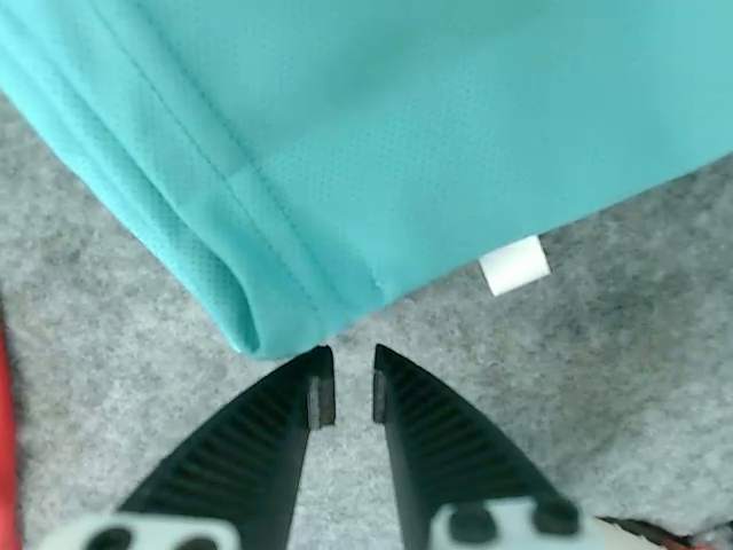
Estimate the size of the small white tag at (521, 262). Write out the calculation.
Real span ≈ 1.5 cm
Opposite edges: (485, 278), (545, 252)
Span in pixels = √((545 - 485)² + (278 - 252)²) = 65 px
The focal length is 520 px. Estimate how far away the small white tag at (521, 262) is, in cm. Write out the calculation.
Depth = focal length · real span / span in pixels = 520 · 1.5 / 65 = 12.0 cm
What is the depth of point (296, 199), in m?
0.114
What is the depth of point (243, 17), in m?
0.094
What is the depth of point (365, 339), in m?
0.138
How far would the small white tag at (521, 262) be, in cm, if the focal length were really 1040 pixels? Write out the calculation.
Depth = focal length · real span / span in pixels = 1040 · 1.5 / 65 = 24.0 cm
